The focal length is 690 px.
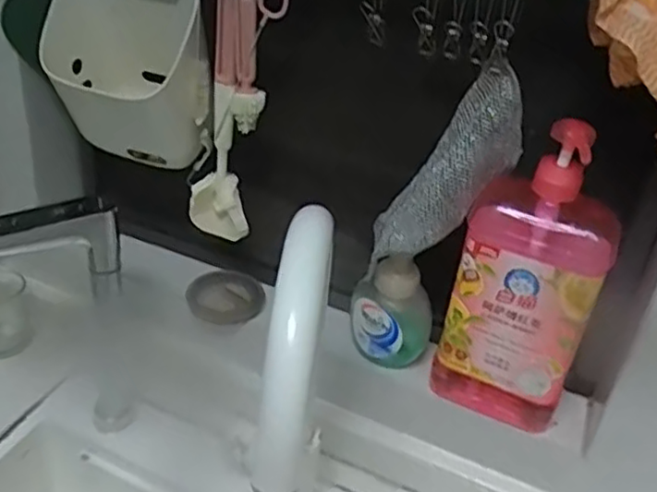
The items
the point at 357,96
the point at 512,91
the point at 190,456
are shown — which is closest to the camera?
the point at 512,91

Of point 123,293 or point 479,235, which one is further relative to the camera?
point 123,293

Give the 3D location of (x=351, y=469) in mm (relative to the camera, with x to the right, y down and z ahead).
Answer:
(23, 230, 723)

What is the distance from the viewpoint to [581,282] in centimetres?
54.7

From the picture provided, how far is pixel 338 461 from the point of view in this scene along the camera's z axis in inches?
28.52

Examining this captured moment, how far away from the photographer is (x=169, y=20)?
0.670 m

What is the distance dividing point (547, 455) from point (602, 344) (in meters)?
0.131

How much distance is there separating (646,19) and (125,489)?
26.50 inches

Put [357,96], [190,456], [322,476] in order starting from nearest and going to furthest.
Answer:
1. [357,96]
2. [322,476]
3. [190,456]

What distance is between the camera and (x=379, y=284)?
0.664 metres

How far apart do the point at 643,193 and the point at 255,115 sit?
33.4 cm

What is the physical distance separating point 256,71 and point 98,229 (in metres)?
0.197

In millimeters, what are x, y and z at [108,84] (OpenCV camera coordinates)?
(-232, -170, 708)

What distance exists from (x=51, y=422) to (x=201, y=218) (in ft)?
0.912

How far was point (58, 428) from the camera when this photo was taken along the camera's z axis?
2.425ft

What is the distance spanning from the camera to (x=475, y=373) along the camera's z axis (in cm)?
63.2

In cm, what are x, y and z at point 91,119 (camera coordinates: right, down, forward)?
(-22.6, -12.0, 63.9)

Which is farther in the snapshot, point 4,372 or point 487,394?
point 4,372

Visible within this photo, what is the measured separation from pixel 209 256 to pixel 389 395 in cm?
26.7

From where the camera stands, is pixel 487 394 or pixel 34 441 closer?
pixel 487 394

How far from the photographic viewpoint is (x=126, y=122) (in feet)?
2.048

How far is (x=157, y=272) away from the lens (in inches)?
32.11

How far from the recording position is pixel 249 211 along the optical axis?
690 millimetres
